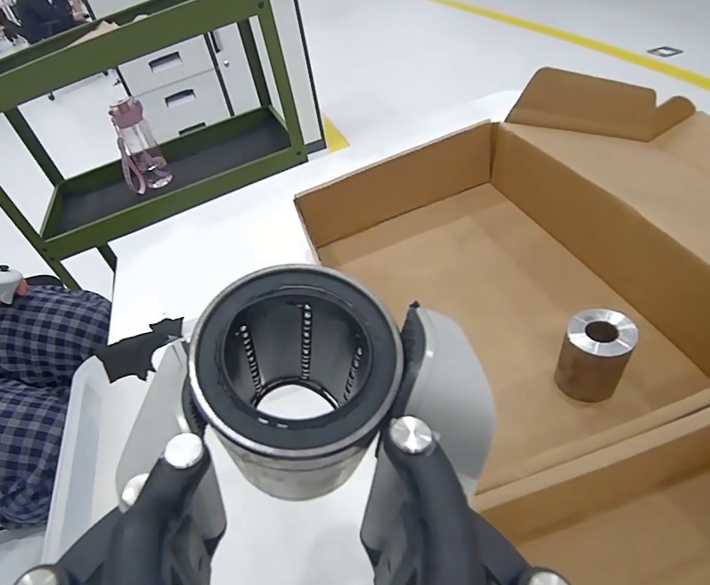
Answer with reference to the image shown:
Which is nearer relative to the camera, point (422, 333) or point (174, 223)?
point (422, 333)

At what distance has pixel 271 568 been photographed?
247 mm

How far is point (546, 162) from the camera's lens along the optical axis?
0.390 meters

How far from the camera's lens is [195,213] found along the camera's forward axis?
58.9cm

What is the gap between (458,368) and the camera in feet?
0.339

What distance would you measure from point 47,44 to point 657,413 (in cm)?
126.2

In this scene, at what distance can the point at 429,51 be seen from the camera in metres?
2.689

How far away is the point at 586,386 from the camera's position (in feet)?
0.906

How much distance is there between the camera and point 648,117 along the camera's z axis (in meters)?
0.496

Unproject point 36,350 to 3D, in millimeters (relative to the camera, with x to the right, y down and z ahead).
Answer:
(-468, 82, 568)

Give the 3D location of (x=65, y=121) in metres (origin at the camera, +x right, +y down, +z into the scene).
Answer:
(-2.254, -1.339, 3.203)

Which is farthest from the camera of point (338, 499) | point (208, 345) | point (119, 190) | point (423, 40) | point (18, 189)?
point (423, 40)

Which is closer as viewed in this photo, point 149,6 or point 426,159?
point 426,159

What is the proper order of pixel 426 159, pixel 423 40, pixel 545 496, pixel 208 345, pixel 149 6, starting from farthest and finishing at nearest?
1. pixel 423 40
2. pixel 149 6
3. pixel 426 159
4. pixel 545 496
5. pixel 208 345

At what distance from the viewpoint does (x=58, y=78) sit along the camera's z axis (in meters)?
0.760

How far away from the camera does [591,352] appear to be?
25.6 cm

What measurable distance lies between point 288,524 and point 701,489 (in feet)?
0.812

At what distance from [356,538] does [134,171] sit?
3.683ft

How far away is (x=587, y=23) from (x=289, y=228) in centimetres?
285.1

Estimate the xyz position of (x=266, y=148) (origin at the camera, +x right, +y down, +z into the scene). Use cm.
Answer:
(-23.3, -36.4, 111.1)

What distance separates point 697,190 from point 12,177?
3417mm

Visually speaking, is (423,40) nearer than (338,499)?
No

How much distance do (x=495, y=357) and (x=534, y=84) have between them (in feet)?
0.906
